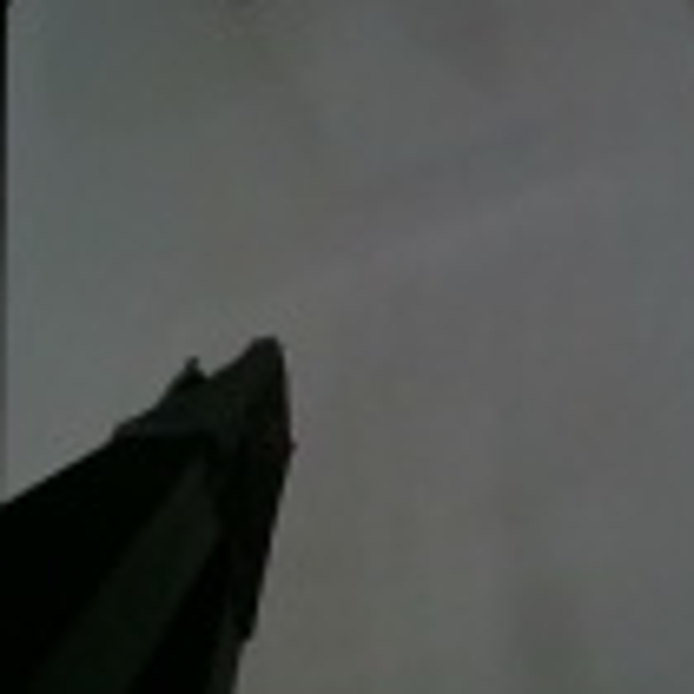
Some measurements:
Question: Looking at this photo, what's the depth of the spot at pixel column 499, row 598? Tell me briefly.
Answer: 32.0 centimetres.

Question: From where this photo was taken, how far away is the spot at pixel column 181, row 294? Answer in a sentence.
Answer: It's about 39.9 centimetres away.

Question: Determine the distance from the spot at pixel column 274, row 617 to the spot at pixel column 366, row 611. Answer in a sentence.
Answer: It comes to 3.2 centimetres.

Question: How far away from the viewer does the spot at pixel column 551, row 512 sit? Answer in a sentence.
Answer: I'd estimate 32.2 centimetres.

